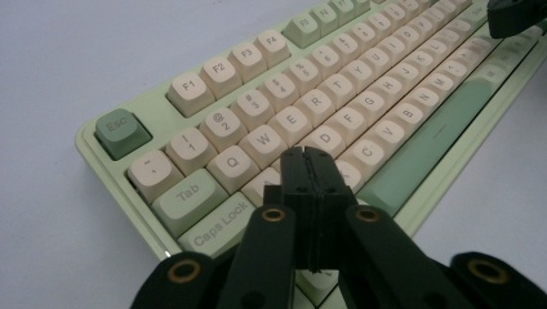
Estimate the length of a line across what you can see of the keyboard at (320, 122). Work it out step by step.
Actual span ≈ 24.5 cm
Opposite edges: (79, 149), (511, 101)
Span in the image = √((511 − 79)² + (149 − 101)²) = 435 px
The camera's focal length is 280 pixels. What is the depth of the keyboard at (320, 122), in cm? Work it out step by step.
Depth = focal length × actual span / span in the image = 280 × 24.5 / 435 = 15.8 cm
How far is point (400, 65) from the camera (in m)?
0.173
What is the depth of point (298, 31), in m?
0.173
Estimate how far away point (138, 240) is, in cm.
13.5
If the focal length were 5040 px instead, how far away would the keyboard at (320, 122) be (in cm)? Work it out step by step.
Depth = focal length × actual span / span in the image = 5040 × 24.5 / 435 = 283.9 cm
